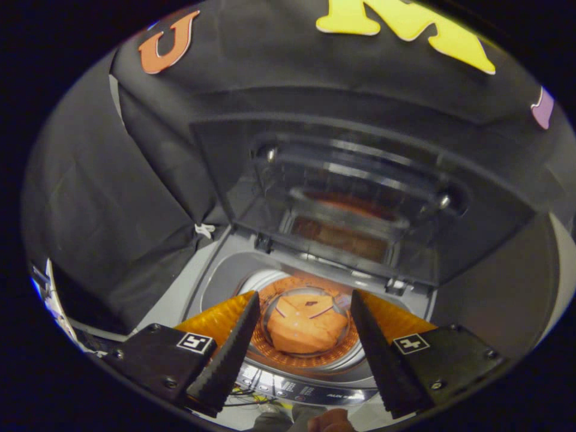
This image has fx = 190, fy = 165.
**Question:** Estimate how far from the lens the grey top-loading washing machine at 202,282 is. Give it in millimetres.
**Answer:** That's 264 millimetres.

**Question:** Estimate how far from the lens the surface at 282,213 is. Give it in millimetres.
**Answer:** That's 217 millimetres.

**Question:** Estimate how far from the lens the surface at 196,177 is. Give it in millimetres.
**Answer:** That's 905 millimetres.

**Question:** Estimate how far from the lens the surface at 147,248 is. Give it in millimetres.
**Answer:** That's 885 millimetres.

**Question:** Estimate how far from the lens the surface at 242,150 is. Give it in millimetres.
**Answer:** That's 164 millimetres.

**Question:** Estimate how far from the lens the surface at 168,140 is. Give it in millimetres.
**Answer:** That's 678 millimetres.

